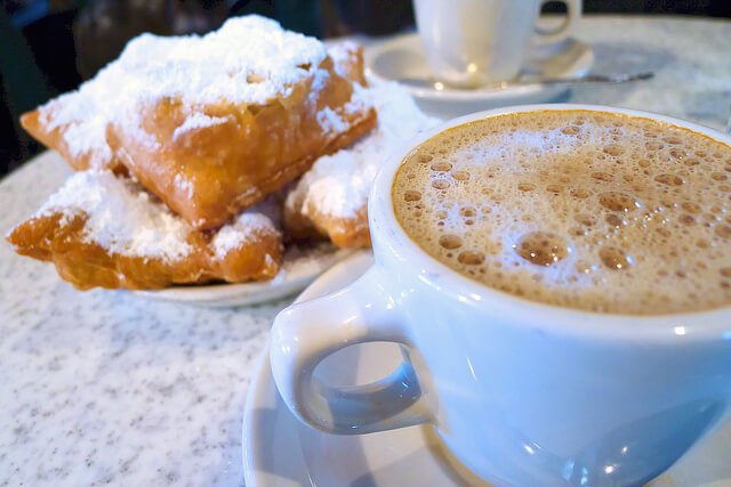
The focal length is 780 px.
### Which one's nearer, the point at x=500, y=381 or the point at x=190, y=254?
The point at x=500, y=381

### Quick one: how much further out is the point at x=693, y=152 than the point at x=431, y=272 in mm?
29mm

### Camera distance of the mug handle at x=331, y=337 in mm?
191mm

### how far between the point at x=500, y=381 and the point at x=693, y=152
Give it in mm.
87mm

